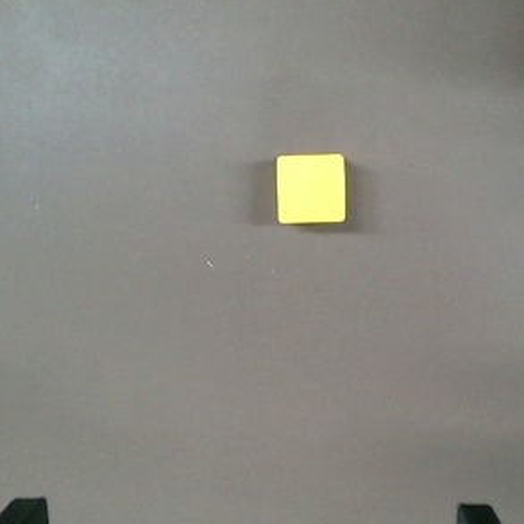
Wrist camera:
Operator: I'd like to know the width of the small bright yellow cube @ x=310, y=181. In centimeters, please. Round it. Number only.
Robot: 5
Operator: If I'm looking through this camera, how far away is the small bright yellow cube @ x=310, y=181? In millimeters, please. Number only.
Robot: 510
